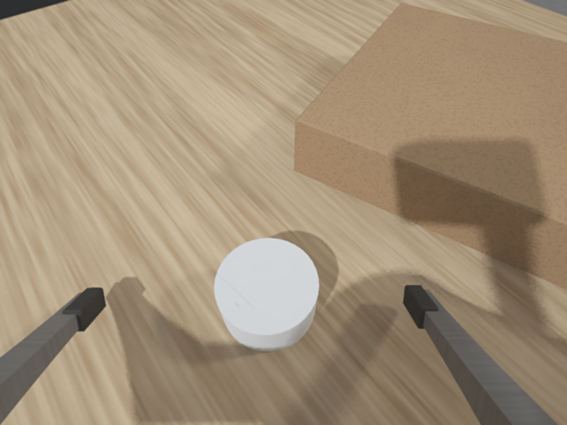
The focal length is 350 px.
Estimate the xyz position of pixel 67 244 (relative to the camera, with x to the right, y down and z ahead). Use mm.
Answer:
(-91, 13, 147)

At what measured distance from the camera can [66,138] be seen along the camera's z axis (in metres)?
0.186

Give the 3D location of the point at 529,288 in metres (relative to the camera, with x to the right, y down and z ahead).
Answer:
(0.094, 0.029, 0.134)

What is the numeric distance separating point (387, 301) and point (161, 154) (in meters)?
0.128

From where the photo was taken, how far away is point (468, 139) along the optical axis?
0.137 m

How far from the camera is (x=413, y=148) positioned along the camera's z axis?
0.134 m

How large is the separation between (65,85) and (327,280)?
199 mm

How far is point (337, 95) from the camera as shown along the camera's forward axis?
15.4cm

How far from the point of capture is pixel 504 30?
0.188 metres

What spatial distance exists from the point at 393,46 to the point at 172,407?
18.6 cm

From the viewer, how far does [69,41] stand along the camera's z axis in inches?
9.70

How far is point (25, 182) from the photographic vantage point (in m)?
0.168

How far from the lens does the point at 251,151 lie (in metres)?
0.179

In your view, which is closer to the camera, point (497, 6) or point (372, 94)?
point (372, 94)

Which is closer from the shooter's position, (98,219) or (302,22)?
(98,219)

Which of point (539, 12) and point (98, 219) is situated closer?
point (98, 219)

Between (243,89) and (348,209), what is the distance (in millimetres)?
105
